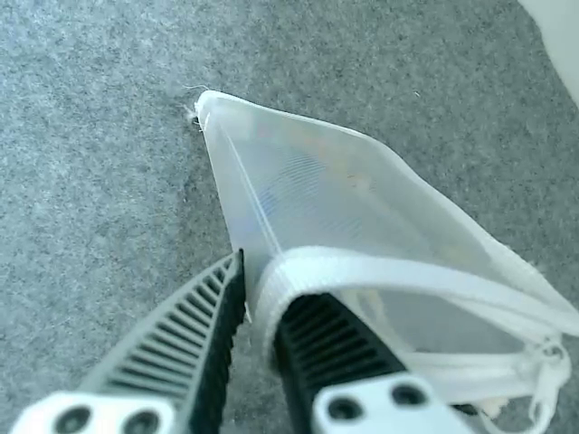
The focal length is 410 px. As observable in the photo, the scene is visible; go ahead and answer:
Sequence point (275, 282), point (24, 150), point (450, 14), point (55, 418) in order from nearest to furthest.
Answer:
point (55, 418)
point (275, 282)
point (24, 150)
point (450, 14)

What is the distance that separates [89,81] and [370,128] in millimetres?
188

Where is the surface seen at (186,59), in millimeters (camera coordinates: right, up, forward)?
(-68, 107, 268)

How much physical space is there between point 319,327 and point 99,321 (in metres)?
0.20

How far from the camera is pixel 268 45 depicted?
0.924 ft

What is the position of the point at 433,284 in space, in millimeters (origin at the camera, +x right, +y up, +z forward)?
(41, -18, 118)

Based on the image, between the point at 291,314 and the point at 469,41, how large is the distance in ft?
1.01

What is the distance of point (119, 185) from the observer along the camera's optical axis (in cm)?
25.4

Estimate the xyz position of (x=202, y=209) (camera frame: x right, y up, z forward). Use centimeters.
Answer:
(-5.7, 0.9, 26.5)

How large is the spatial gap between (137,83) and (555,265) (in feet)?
1.11

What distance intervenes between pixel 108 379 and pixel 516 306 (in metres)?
0.12

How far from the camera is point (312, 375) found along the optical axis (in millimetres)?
82

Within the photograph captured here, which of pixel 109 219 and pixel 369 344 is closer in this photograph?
pixel 369 344

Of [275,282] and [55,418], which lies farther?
[275,282]

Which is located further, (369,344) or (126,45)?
(126,45)

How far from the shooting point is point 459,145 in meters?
0.31

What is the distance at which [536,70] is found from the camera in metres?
0.34

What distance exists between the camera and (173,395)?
0.08 m

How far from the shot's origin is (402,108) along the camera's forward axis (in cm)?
30.2

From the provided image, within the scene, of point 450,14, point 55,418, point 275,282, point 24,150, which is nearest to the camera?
point 55,418

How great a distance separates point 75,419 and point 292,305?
52 millimetres

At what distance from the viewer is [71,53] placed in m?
0.25

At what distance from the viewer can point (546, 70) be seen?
1.111 ft
